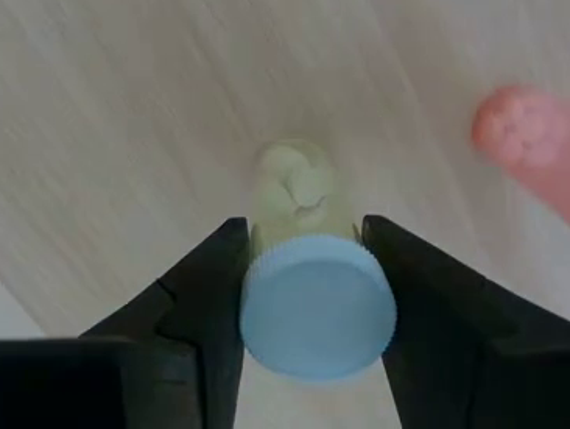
Does the white cap at (320, 311) fit in 0.01 m of space side to side?
A. Yes B. No
-> B
